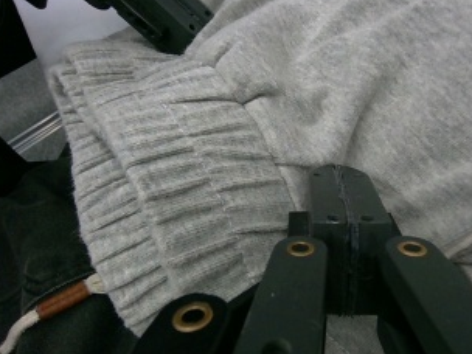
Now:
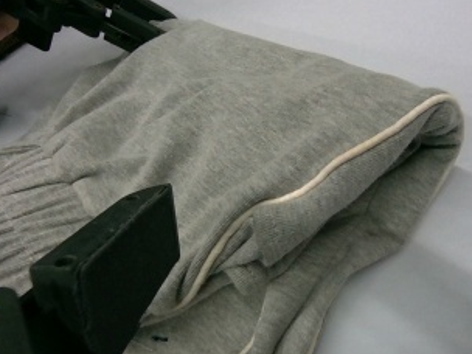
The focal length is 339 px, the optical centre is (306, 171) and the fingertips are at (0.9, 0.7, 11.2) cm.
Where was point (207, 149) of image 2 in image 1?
[423, 89]
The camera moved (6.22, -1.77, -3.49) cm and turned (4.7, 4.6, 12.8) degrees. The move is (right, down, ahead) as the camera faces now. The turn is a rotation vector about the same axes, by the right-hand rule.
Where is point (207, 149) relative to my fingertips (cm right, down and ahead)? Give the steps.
Same point in image 1: (423, 89)
Lens distortion: small
With the camera's turn undone = (423, 89) rotated by (-4.7, -4.6, -12.8) degrees = (375, 99)
Disparity in x = 375 - 207 = 168 px
Pixels from centre = 375 - 306 = 69 px
Depth = (focal length * move right - pixels from centre * move ahead) / disparity = (339 * 6.22 - 69 * (-3.49)) / 168 = (2108.58 - (-240.81)) / 168 = 2349.39 / 168 = 14.0 cm
Right of the camera = (x - centre x) * depth / focal length = (207 - 306) * 14.0 / 339 = -4.1 cm
Down from the camera = (y - centre y) * depth / focal length = (149 - 171) * 14.0 / 339 = -0.9 cm
From the fingertips = (right, down, depth) - fingertips = (-4.1, -0.9, 14.0) - (0.9, 0.7, 11.2) = (-5.0, -1.6, 2.8) cm
Is that point where the fingertips would close? no
